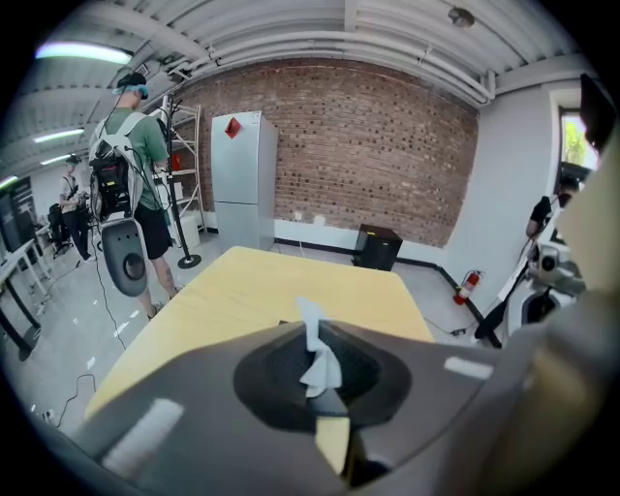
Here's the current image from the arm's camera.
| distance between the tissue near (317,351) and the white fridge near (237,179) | 1532 millimetres |
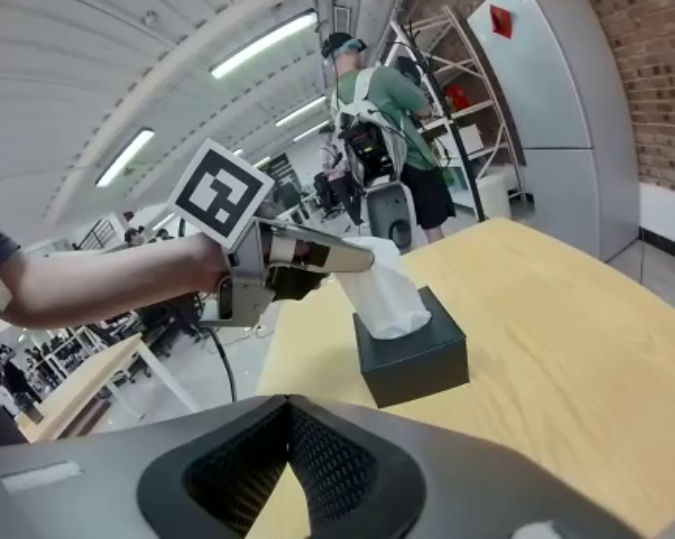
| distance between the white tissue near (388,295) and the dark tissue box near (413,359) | 70 millimetres |
